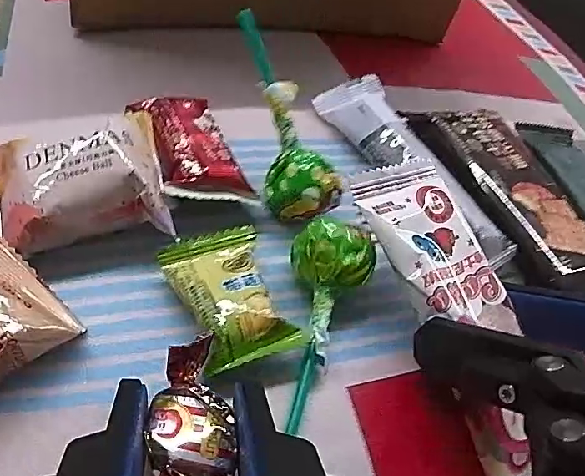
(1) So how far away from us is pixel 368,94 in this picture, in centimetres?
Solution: About 22.4 centimetres.
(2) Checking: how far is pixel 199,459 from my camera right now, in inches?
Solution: About 3.9 inches.
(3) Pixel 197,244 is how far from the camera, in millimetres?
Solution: About 153 millimetres.
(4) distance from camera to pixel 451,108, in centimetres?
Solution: About 26.5 centimetres.
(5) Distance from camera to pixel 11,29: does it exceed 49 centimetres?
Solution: No.
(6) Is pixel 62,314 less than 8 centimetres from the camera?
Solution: No.
